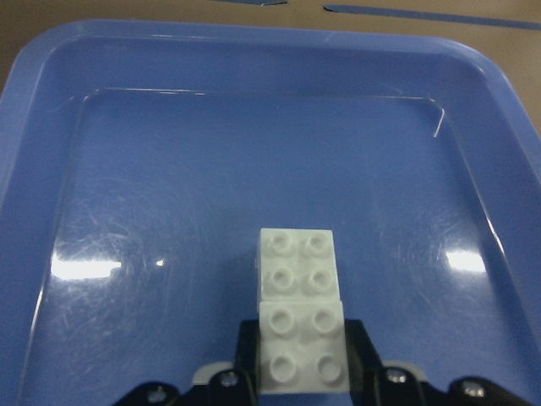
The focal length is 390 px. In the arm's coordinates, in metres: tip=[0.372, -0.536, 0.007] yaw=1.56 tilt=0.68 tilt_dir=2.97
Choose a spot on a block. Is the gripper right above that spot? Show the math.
Block: pixel (303, 359)
Going straight down, the gripper lands at: (302, 347)
Offset right in the image ≈ -0.003 m
Offset up in the image ≈ -0.008 m
Image right, in the arm's axes = (cos(yaw), sin(yaw)) = (cos(1.56), sin(1.56)) = (0.011, 1.000)
Image up, in the arm's axes = (-sin(yaw), cos(yaw)) = (-1.000, 0.011)
Move = offset right · image right + offset up · image up = -0.003 · (0.011, 1.000) + (-0.008) · (-1.000, 0.011) = (0.008, -0.003) m
Target = tip + move = (0.372, -0.536) + (0.008, -0.003) = (0.380, -0.539) m
Distance to move = √(0.008² + (-0.003)²) = 0.009 m
Lined up (within 0.02 m)? 0.009 < 0.02, so yes
